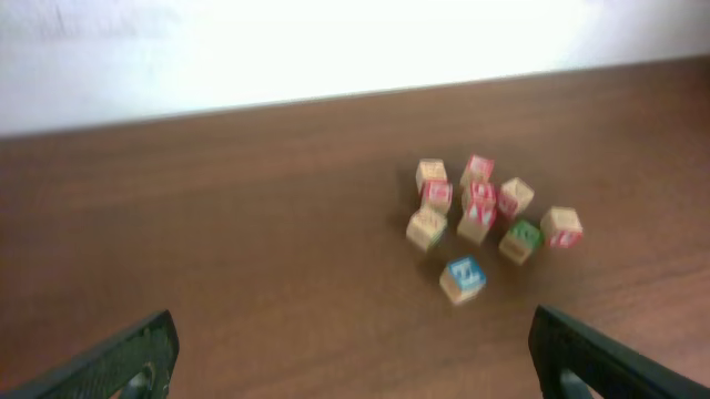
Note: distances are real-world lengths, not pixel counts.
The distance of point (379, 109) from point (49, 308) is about 47 cm.
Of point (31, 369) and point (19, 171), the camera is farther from point (19, 171).
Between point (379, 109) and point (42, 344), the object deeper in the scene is point (379, 109).
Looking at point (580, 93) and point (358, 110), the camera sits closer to point (358, 110).
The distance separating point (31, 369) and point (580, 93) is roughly 85 cm.
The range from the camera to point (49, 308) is 33 cm.
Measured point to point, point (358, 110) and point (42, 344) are 46 cm apart.
